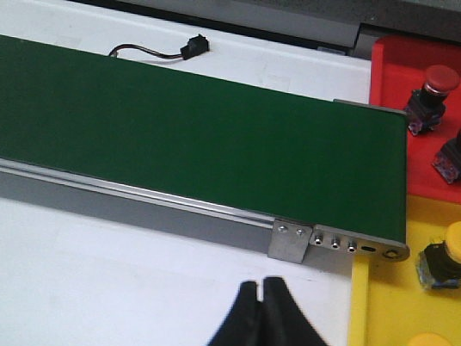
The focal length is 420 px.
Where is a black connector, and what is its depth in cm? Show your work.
Location: (197, 46)
Edges: (181, 52), (208, 40)
Size in the image = √((208 - 181)² + (52 - 40)²) = 30 px
Actual size ≈ 3.9 cm
Depth = focal length · actual size / size in the image = 420 · 3.9 / 30 = 54.6 cm
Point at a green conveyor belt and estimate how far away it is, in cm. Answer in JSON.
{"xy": [275, 154], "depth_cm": 38.9}
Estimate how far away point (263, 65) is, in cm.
55.9
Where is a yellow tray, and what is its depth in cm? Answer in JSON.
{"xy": [392, 309], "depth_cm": 38.6}
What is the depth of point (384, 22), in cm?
52.5
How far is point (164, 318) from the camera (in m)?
0.368
